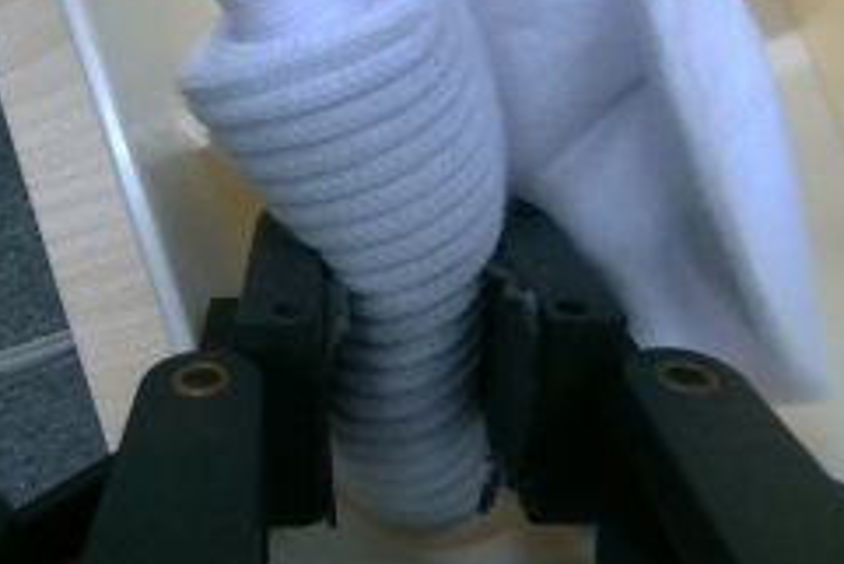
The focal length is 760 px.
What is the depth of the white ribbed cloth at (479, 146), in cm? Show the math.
Real span ≈ 5.7 cm
Endpoints: (288, 224), (759, 33)
Span in pixels = √((759 - 288)² + (224 - 33)²) = 508 px
Depth = focal length · real span / span in pixels = 760 · 5.7 / 508 = 8.5 cm
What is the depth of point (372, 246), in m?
0.085
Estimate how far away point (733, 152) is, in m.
0.083
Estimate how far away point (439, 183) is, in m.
0.083
